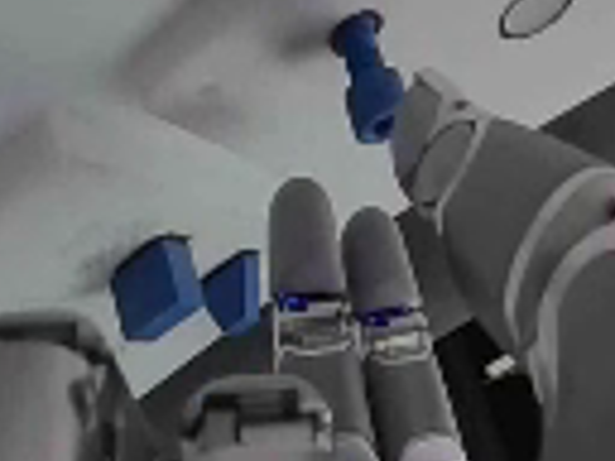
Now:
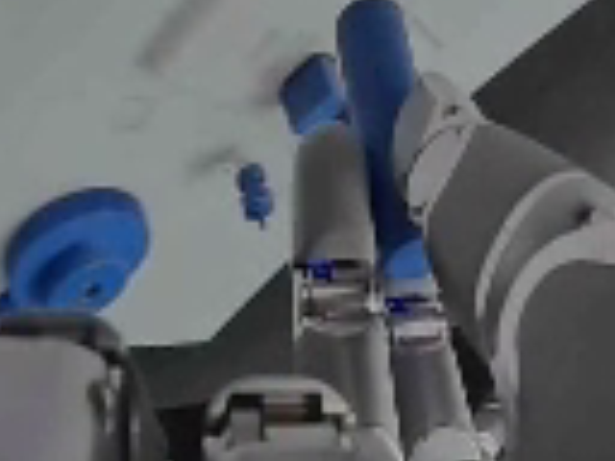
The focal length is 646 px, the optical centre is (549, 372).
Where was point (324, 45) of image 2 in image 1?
[174, 223]
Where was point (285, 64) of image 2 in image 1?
[121, 248]
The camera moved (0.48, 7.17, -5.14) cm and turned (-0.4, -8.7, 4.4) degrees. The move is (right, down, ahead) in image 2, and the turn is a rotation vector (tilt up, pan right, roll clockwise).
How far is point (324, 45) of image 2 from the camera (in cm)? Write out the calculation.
Match in image 1: (174, 223)
Lens distortion: too large to triangulate
Depth ~ 22.3 cm
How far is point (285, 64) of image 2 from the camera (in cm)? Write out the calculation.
Match in image 1: (121, 248)
Lens distortion: too large to triangulate
Depth ~ 21.8 cm
